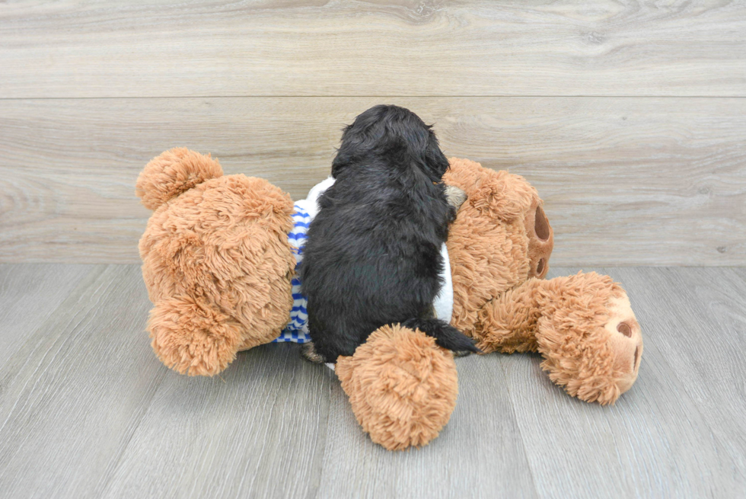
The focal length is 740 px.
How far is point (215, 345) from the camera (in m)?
0.721
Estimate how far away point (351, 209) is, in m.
0.725
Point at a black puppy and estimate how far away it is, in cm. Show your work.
Position in the image: (380, 238)
Opposite edges: (350, 354), (400, 107)
Size in the image = √((400 − 350)² + (354 − 107)²) = 252 px
Physical size ≈ 24.7 cm
Distance from the camera = focal length × physical size / size in the image = 740 × 24.7 / 252 = 72.5 cm
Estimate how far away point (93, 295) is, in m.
0.968
